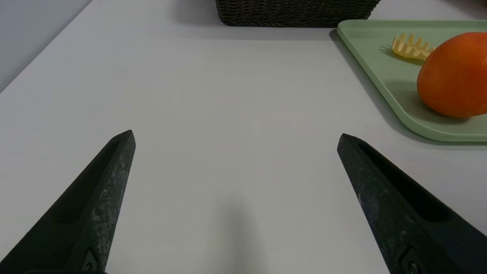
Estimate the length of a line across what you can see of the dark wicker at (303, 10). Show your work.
Actual span: about 23.1 cm
Edges: (217, 10), (371, 10)
Span in the image = 371 - 217 = 154 px
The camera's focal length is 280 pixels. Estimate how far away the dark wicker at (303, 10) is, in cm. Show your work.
Depth = focal length * actual span / span in the image = 280 * 23.1 / 154 = 42.0 cm
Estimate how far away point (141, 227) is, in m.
0.189
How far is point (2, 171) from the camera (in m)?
0.225
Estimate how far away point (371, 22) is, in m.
0.422
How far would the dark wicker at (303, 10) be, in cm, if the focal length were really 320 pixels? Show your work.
Depth = focal length * actual span / span in the image = 320 * 23.1 / 154 = 48.0 cm
